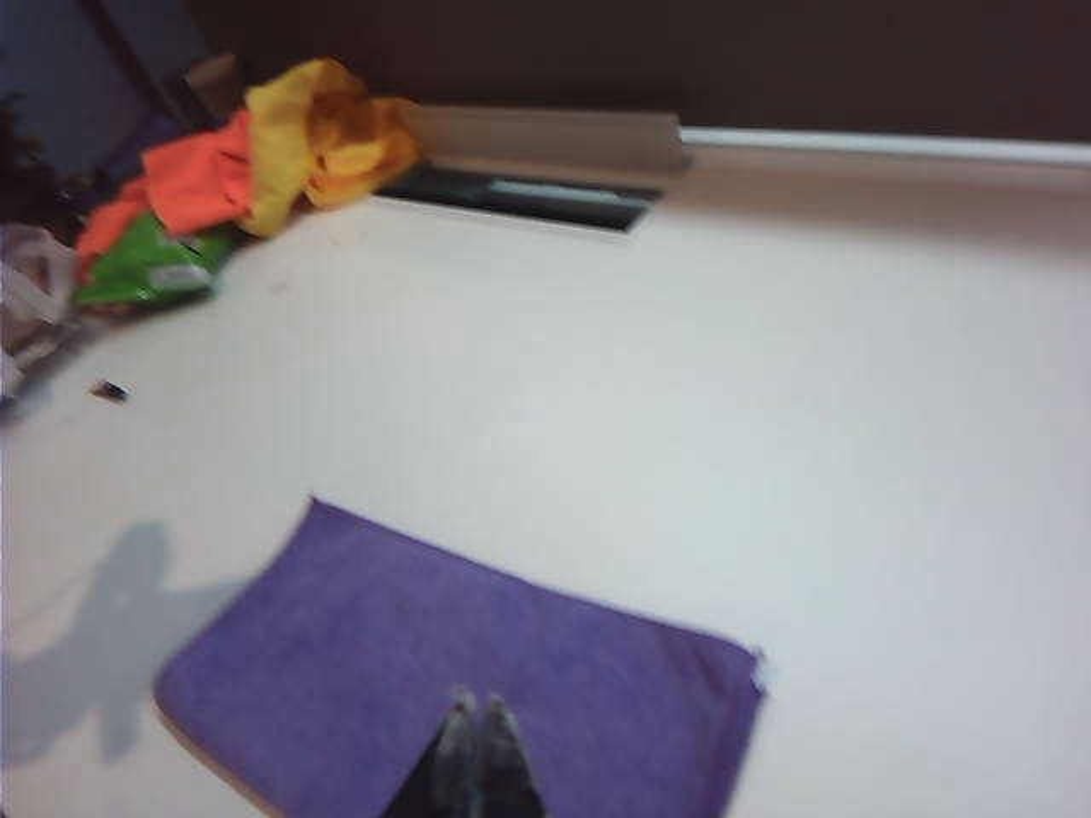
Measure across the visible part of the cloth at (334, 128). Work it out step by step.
Physical size ~ 17.9 cm
Opposite edges: (253, 163), (397, 102)
Apparent size = sqrt((397 - 253)**2 + (163 - 102)**2) = 156 px
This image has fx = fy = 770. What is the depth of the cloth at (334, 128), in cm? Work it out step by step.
Depth = focal length * physical size / apparent size = 770 * 17.9 / 156 = 88.4 cm
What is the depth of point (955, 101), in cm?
53.9
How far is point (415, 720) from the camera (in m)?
0.365
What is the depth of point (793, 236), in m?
0.575
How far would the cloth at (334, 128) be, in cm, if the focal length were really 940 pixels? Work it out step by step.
Depth = focal length * physical size / apparent size = 940 * 17.9 / 156 = 107.9 cm
